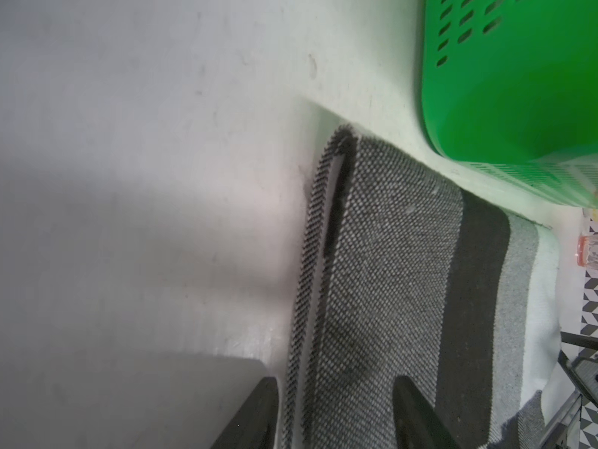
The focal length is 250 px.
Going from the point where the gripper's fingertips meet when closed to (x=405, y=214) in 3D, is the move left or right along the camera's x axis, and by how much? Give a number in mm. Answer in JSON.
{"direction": "right", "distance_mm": 40}

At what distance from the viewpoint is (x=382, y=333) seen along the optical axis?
100 mm

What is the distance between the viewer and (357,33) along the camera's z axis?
0.390 feet

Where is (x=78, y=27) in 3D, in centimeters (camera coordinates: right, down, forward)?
(-5.5, -4.6, 6.7)

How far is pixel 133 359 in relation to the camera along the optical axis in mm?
73

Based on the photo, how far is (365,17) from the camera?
121 millimetres

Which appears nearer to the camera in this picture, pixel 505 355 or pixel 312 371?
pixel 312 371

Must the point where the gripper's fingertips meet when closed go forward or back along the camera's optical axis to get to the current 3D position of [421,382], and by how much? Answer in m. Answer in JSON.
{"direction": "forward", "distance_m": 0.025}

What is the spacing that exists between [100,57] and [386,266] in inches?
4.27

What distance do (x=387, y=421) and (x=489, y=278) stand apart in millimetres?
110

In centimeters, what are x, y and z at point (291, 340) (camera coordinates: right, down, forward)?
(-0.3, 4.2, 9.6)

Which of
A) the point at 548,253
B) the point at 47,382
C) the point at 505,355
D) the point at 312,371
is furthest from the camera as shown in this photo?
the point at 548,253

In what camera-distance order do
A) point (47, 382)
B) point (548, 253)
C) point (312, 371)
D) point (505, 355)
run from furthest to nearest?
point (548, 253) > point (505, 355) > point (312, 371) > point (47, 382)

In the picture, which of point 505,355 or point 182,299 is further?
point 505,355

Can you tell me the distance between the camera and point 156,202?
0.250ft

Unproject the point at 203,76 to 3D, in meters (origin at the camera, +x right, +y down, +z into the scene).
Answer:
(-0.030, -0.044, 0.083)

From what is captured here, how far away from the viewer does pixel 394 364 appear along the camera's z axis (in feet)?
0.34

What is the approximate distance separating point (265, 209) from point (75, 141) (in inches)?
2.12

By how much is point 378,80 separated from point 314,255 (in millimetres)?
92

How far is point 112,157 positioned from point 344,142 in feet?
0.24

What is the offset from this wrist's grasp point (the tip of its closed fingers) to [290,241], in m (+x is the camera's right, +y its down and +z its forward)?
(-0.008, -0.046, 0.005)

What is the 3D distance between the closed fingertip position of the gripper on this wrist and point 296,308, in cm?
2.3

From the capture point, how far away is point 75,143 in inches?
2.62

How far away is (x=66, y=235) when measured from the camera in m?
0.07

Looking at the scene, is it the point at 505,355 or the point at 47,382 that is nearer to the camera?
the point at 47,382

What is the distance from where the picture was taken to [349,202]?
89mm

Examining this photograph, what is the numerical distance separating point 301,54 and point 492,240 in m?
0.15
